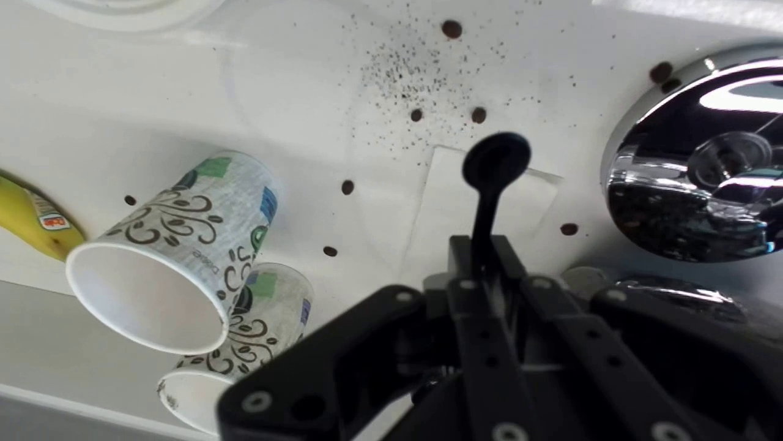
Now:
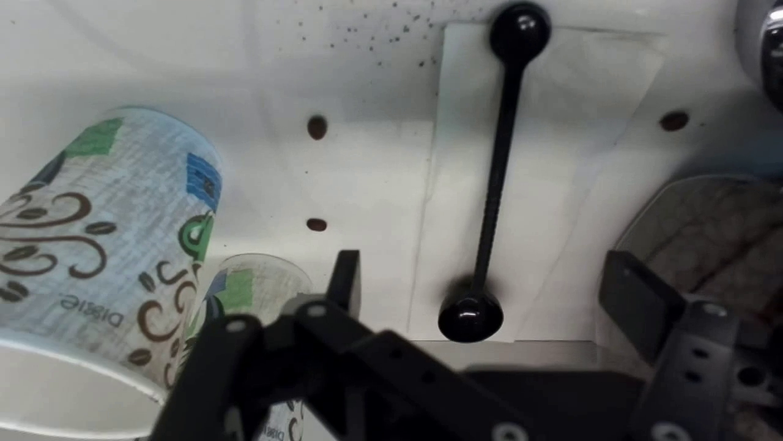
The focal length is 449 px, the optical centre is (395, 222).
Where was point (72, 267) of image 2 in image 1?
[200, 236]
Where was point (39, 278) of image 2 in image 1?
[184, 237]
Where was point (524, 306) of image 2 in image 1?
hidden
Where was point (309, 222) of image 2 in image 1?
[325, 248]
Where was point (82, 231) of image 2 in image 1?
[206, 218]
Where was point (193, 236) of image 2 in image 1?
[257, 237]
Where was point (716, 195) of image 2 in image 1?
[584, 279]
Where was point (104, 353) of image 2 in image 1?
[207, 285]
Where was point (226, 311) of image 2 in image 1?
[254, 297]
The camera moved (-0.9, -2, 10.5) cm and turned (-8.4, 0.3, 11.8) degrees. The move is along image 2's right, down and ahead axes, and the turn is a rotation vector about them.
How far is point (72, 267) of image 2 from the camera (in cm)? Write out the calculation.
Match in image 1: (200, 236)
Lens distortion: small
Without the rotation = (200, 236) rotated by (8.4, -0.3, -11.8) degrees = (198, 210)
Disparity in x = 198 - 72 = 126 px
Pixels from centre = 198 - 395 = -197 px
Depth = (focal length * move right - pixels from centre * move ahead) / disparity = (449 * (-0.9) - (-197) * 10.5) / 126 = (-404.1 - (-2068.5)) / 126 = 1664.4 / 126 = 13.2 cm
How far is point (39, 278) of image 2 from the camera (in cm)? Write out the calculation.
Match in image 1: (184, 237)
Lens distortion: small
Without the rotation = (184, 237) rotated by (8.4, -0.3, -11.8) degrees = (182, 215)
Disparity in x = 182 - 39 = 143 px
Pixels from centre = 182 - 395 = -213 px
Depth = (focal length * move right - pixels from centre * move ahead) / disparity = (449 * (-0.9) - (-213) * 10.5) / 143 = (-404.1 - (-2236.5)) / 143 = 1832.4 / 143 = 12.8 cm
